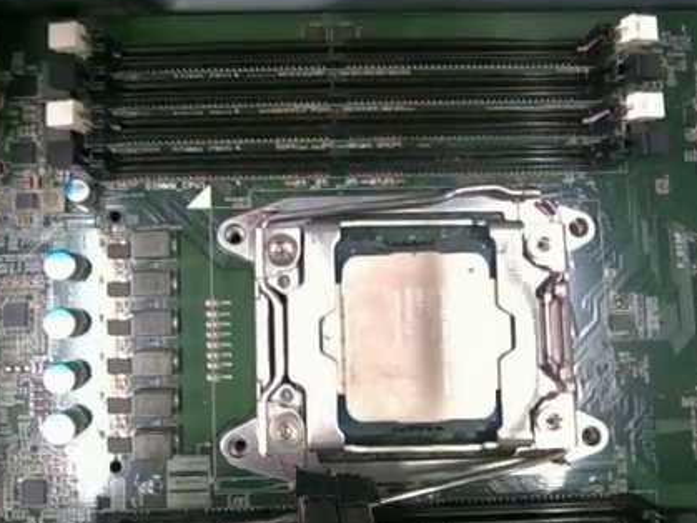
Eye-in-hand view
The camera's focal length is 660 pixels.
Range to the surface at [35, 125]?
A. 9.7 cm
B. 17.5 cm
B

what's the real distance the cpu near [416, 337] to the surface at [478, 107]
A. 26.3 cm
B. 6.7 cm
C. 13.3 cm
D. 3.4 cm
B

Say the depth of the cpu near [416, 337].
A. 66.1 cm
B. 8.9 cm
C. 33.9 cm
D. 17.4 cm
D

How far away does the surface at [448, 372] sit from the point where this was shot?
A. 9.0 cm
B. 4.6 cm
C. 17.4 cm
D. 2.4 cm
C

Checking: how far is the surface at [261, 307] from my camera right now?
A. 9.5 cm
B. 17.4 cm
B

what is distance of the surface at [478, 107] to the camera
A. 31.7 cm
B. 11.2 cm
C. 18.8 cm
C

